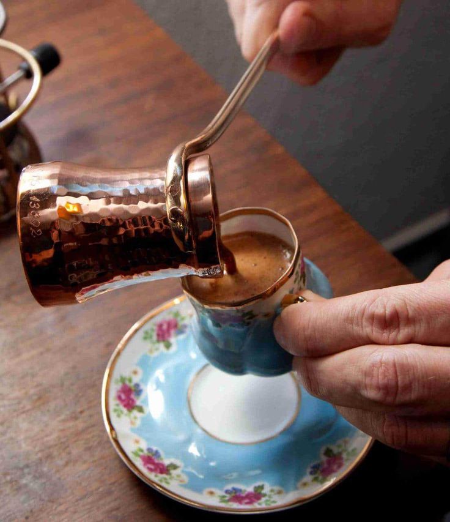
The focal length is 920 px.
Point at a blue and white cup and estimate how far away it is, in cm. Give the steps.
Position in the image: (252, 314)
Endpoints: (234, 373), (271, 210)
Size in pixels = sqrt((271 - 234)^2 + (373 - 210)^2) = 167 px
True size ≈ 6.8 cm
Distance = focal length * true size / size in pixels = 920 * 6.8 / 167 = 37.5 cm
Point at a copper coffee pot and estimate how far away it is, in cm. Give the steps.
Position in the image: (125, 216)
Endpoints: (26, 273), (276, 49)
Size in pixels = sqrt((276 - 26)^2 + (273 - 49)^2) = 336 px
True size ≈ 11.7 cm
Distance = focal length * true size / size in pixels = 920 * 11.7 / 336 = 32.0 cm
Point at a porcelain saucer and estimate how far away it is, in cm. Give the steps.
Position in the image: (219, 425)
Endpoints: (106, 371), (340, 480)
Size in pixels = sqrt((340 - 106)^2 + (480 - 371)^2) = 258 px
True size ≈ 11.4 cm
Distance = focal length * true size / size in pixels = 920 * 11.4 / 258 = 40.7 cm
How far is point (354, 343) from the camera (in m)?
0.346
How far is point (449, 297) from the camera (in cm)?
33.4
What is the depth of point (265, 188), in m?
0.497
